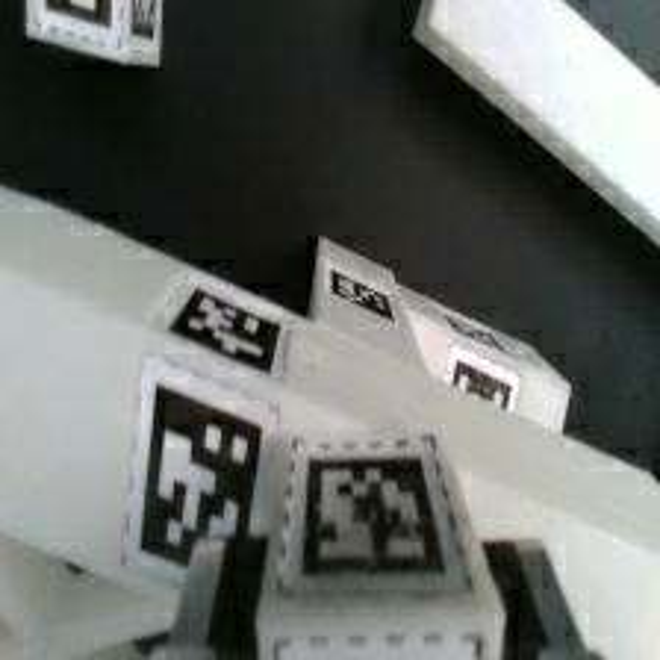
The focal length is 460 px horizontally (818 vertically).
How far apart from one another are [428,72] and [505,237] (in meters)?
0.048

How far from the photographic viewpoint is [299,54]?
0.173 meters

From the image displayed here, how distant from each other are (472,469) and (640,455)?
149mm

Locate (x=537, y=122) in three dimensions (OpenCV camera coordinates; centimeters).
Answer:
(6.6, -3.7, 15.1)

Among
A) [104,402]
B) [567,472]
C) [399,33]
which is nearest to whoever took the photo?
[104,402]

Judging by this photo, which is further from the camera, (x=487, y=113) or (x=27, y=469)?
(x=487, y=113)

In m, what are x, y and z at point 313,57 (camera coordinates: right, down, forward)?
(-0.008, -0.056, 0.173)

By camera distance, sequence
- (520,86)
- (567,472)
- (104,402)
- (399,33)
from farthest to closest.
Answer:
(399,33) → (520,86) → (567,472) → (104,402)

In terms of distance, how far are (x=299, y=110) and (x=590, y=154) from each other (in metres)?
0.100

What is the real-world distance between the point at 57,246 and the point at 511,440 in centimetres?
10.0

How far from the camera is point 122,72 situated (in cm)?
17.3

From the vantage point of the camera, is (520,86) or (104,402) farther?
(520,86)

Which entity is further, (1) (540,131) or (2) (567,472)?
(1) (540,131)

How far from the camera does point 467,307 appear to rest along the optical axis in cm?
18.8

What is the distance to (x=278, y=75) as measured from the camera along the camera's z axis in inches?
6.83

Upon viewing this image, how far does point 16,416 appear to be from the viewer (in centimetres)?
8.6

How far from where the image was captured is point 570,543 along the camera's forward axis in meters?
0.096

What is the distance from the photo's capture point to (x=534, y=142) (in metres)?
0.179

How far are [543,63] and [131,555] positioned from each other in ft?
0.447

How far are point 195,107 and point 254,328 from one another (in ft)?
0.314

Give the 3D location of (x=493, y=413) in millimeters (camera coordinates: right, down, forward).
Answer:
(38, 12, 111)

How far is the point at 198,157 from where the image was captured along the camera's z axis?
0.583ft

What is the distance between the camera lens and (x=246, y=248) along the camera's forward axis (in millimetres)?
183
